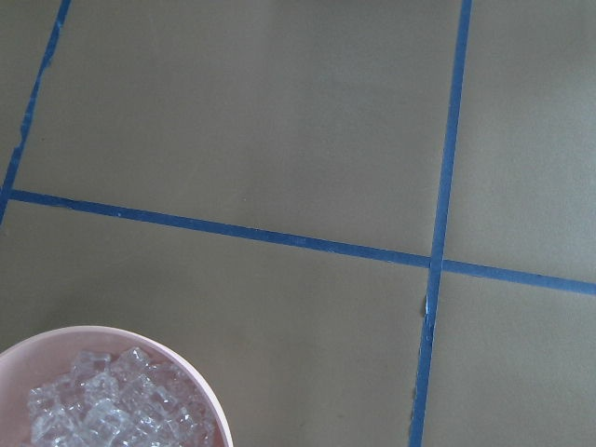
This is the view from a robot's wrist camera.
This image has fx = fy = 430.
How far away from the viewer does the point at (564, 116) sit? Reply in plain English.
Answer:
About 15.9 inches.
Checking: how far is the point at (366, 19) from my camera right now? Reply in plain English.
Answer:
That's 16.9 inches.
Tell me the distance from the viewpoint to the point at (201, 80). Reply in plain English.
Answer:
That's 16.6 inches.
How distant is the point at (33, 283) from the point at (264, 403)? Reply in plain English.
Answer:
The distance is about 9.2 inches.
